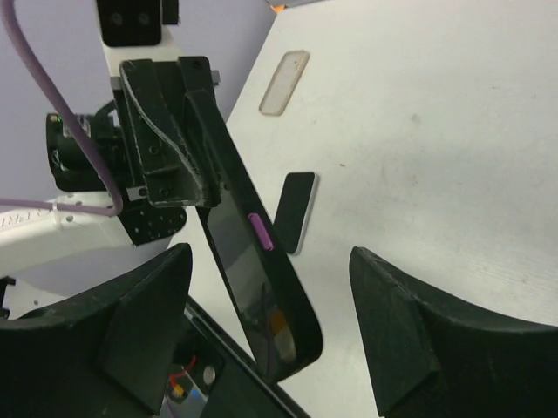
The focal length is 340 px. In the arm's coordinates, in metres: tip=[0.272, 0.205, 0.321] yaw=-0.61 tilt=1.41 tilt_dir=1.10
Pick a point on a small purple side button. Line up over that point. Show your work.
Small purple side button: at (261, 232)
Going straight down, the gripper lands at: (270, 250)
Offset right in the picture ≈ 0.009 m (measured parallel to the ground, though from here the point appears left of the landing spot)
Offset up in the picture ≈ 0.001 m
Picture right, in the arm's axes = (cos(yaw), sin(yaw)) = (cos(-0.61), sin(-0.61)) = (0.820, -0.573)
Picture up, in the arm's axes = (-sin(yaw), cos(yaw)) = (0.573, 0.820)
Move = offset right × picture right + offset up × picture up = 0.009 × (0.820, -0.573) + 0.001 × (0.573, 0.820) = (0.008, -0.004) m
New position = tip + move = (0.272, 0.205) + (0.008, -0.004) = (0.280, 0.201) m
Distance to move = √(0.008² + (-0.004)²) = 0.009 m
Lined up already (within 0.02 m)? 0.009 < 0.02, so yes
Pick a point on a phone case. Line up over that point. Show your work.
Phone case: at (258, 280)
Going straight down, the gripper lands at: (270, 250)
Offset right in the picture ≈ 0.000 m
Offset up in the picture ≈ -0.014 m
Picture right, in the arm's axes = (cos(yaw), sin(yaw)) = (cos(-0.61), sin(-0.61)) = (0.820, -0.573)
Picture up, in the arm's axes = (-sin(yaw), cos(yaw)) = (0.573, 0.820)
Move = offset right × picture right + offset up × picture up = 0.000 × (0.820, -0.573) + (-0.014) × (0.573, 0.820) = (-0.008, -0.011) m
New position = tip + move = (0.272, 0.205) + (-0.008, -0.011) = (0.264, 0.194) m
Distance to move = √((-0.008)² + (-0.011)²) = 0.014 m
Lined up already (within 0.02 m)? 0.014 < 0.02, so yes
